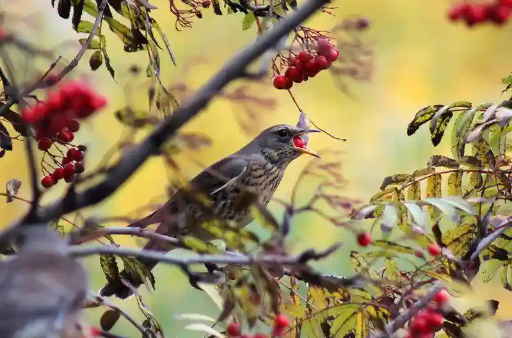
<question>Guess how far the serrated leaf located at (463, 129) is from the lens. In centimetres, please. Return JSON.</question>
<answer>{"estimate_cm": 88.9}</answer>
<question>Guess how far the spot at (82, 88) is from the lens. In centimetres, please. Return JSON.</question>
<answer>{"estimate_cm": 56.6}</answer>
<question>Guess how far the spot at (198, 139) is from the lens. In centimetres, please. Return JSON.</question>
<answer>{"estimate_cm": 58.6}</answer>
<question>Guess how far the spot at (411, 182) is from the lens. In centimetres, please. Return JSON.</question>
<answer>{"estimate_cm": 89.5}</answer>
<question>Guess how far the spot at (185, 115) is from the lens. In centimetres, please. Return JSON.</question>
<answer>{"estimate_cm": 56.9}</answer>
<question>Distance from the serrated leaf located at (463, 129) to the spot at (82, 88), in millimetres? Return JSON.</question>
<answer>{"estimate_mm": 418}</answer>
